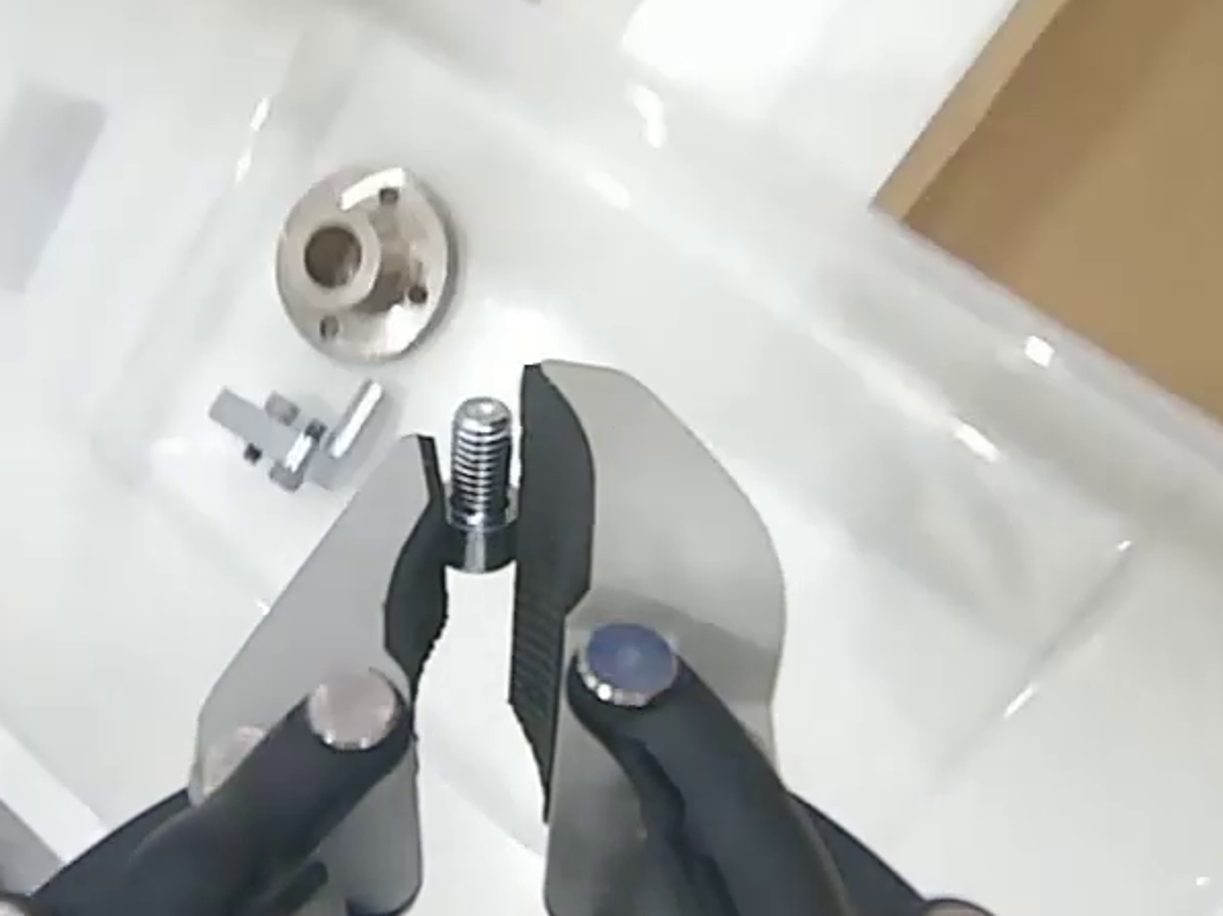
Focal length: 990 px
Q: Should the operator aim the camera further right or left to push the round metal flange out of the frame sooner?
A: Right.
Q: If a printer prints this photo starting from its top edge, which of the small threaded bolt at (480, 488) or the round metal flange gets printed first?
A: The round metal flange.
Q: If you convert top-origin pixel y to y-up coordinates using y' = height - y, which has the smaller y', the small threaded bolt at (480, 488) or the round metal flange?
A: The small threaded bolt.
Q: Pulling the round metal flange to centre it in the picture: is the leading edge its right or left side?
A: Right.
